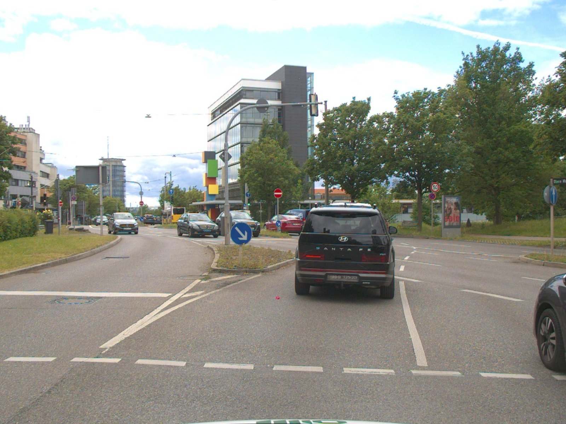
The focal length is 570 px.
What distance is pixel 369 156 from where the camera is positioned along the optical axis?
1767 inches

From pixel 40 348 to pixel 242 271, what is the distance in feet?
27.6

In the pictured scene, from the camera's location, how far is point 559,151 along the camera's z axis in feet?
84.7

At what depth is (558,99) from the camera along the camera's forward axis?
2694 centimetres

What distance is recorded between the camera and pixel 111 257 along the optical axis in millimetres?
20046

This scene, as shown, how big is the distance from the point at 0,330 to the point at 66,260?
381 inches

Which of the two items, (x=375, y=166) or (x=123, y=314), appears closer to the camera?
(x=123, y=314)

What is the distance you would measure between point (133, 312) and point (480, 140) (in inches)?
1484

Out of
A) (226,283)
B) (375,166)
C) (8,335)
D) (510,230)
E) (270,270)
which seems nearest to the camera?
(8,335)

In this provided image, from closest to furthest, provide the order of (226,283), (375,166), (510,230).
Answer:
(226,283), (510,230), (375,166)

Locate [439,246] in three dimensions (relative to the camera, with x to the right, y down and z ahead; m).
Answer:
(7.87, 1.65, 28.82)

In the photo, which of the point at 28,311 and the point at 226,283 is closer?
the point at 28,311

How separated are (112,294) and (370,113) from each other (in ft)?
117

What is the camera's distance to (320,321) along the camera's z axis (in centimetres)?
891

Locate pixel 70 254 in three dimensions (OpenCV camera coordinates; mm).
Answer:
(-7013, 1345, 18746)

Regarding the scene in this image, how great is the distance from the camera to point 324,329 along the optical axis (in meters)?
8.13

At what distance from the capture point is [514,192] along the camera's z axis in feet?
134

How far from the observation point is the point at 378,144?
1554 inches

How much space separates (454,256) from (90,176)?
57.8 ft

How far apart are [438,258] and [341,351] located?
15592mm

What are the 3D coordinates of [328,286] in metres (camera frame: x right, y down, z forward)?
(0.79, 1.23, 9.86)

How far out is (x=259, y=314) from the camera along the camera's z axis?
9.22 meters

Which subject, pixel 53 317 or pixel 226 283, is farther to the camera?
pixel 226 283
